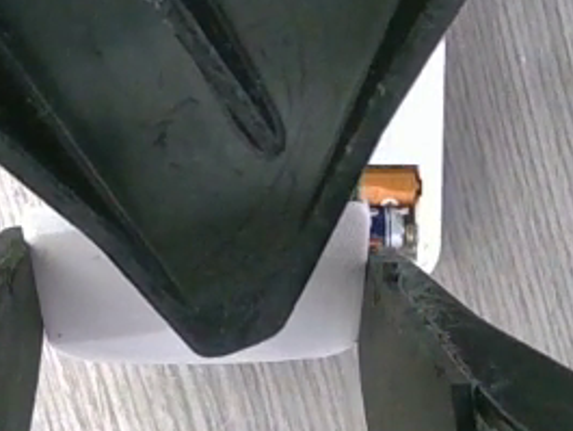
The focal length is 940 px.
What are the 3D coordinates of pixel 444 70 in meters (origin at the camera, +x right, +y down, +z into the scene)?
(0.035, -0.033, 0.210)

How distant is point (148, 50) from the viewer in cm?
9.5

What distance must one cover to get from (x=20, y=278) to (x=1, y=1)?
5.0 cm

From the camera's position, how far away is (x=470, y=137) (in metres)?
0.23

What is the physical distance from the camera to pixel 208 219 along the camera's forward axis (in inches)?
4.38

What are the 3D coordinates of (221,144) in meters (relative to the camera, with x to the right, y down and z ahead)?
(-0.007, -0.008, 0.104)

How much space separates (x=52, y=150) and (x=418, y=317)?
0.05m

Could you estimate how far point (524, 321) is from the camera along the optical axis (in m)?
0.23

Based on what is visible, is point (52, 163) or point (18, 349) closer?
point (52, 163)

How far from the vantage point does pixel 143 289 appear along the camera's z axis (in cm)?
11.5

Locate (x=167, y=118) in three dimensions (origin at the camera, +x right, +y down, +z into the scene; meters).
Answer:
(-0.013, -0.011, 0.101)

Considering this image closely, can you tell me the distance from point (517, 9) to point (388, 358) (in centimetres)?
12.3

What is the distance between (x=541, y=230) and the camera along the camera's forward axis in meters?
0.23

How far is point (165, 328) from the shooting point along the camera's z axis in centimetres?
14.2

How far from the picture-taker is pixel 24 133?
9.3 centimetres

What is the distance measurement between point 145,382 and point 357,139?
14.6 cm

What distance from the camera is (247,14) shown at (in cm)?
9.4

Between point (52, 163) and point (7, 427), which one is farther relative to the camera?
point (7, 427)
